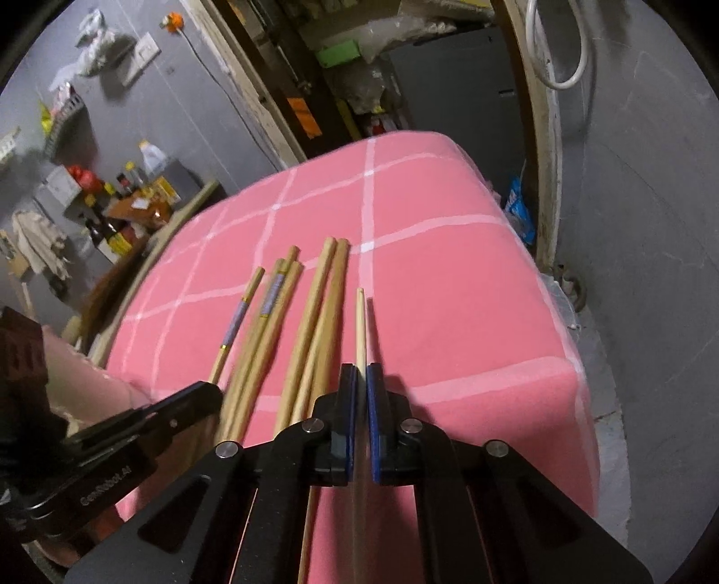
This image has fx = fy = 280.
Order point <166, 182> and the banded chopstick at <236, 321> by distance to the camera: which is closest? Answer: the banded chopstick at <236, 321>
How far from the thin pale chopstick at <361, 324> is point <574, 249>? Answer: 96.1 cm
What's the distance to point <532, 162> from the camera position? Answer: 66.2 cm
camera to the thin pale chopstick at <361, 324> distance pls Answer: 14.7 cm
Out of point <408, 139> and point <574, 249>, which is closer in? Answer: point <408, 139>
Estimate the real-world distance between the banded chopstick at <236, 321> and point <408, 139>. Answer: 26.5 cm
So how far away from us is point <179, 442> in this picture? Answer: 13.0 cm
Quick one: depth of point <193, 401>? Answer: 13.2 cm
